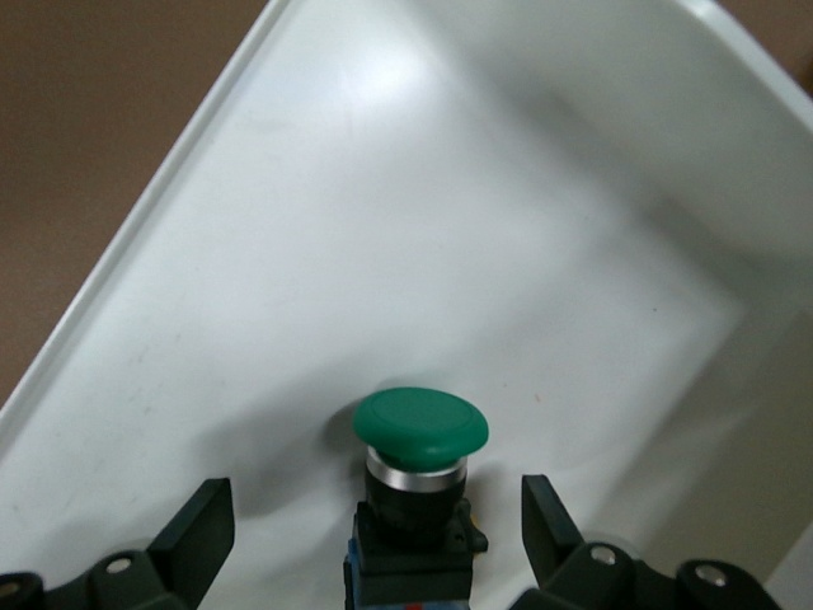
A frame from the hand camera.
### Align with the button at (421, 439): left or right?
right

